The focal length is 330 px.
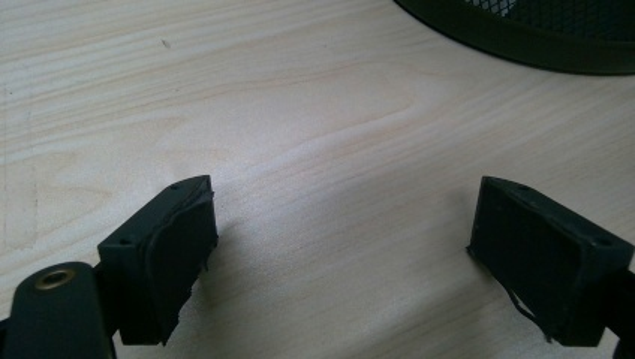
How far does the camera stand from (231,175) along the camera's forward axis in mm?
115

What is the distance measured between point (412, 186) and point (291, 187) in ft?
0.14

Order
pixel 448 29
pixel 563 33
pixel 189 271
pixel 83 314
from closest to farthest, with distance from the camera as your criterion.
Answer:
pixel 83 314, pixel 189 271, pixel 563 33, pixel 448 29

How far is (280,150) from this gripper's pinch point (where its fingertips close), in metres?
0.03

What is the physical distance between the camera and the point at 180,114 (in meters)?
0.13

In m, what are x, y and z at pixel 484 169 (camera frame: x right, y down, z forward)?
(0.060, -0.004, 0.116)

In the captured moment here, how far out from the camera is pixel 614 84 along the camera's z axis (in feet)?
0.44

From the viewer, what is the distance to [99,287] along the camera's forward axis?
60mm

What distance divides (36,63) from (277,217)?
12.8cm

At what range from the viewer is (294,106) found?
0.13 metres

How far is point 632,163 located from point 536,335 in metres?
0.08

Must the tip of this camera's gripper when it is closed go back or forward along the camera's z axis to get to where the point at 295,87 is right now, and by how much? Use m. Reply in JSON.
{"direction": "forward", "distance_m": 0.020}

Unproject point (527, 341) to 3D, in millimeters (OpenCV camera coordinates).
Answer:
(60, 46, 91)

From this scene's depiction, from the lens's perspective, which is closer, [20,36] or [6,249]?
[6,249]

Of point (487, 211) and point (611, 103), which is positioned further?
point (611, 103)

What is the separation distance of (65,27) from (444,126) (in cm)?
17.5

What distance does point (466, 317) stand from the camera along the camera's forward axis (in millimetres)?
94

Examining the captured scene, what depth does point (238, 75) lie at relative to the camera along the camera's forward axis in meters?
0.14

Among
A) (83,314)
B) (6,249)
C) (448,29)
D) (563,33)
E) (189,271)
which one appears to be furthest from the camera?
(448,29)

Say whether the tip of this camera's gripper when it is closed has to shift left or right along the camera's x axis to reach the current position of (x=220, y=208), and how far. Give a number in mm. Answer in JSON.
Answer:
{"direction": "left", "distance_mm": 42}

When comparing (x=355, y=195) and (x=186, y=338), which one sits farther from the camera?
(x=355, y=195)

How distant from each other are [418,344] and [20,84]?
0.588ft

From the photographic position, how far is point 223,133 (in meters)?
0.12

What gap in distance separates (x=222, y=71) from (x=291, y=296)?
0.316 ft

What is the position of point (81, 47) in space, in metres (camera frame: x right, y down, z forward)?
(-0.105, -0.059, 0.144)

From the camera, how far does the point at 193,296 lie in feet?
0.32

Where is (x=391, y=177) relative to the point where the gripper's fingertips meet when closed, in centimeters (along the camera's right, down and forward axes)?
(1.6, -0.8, 0.1)
